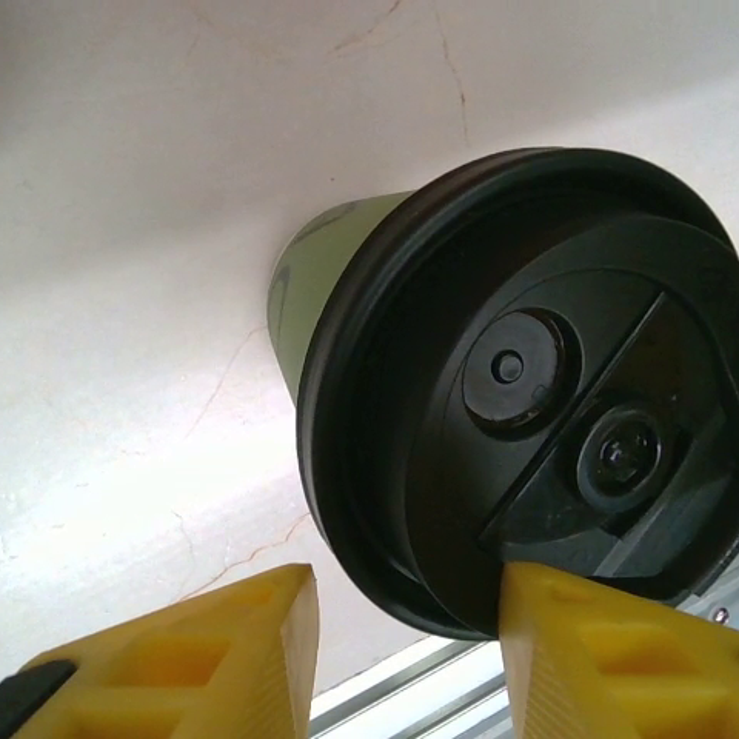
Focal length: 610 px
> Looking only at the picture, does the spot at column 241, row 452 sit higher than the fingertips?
yes
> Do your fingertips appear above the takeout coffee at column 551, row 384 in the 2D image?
no
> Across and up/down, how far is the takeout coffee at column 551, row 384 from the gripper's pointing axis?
right: 2.2 centimeters; up: 3.0 centimeters
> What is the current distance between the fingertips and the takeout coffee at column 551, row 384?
approximately 3.9 centimeters
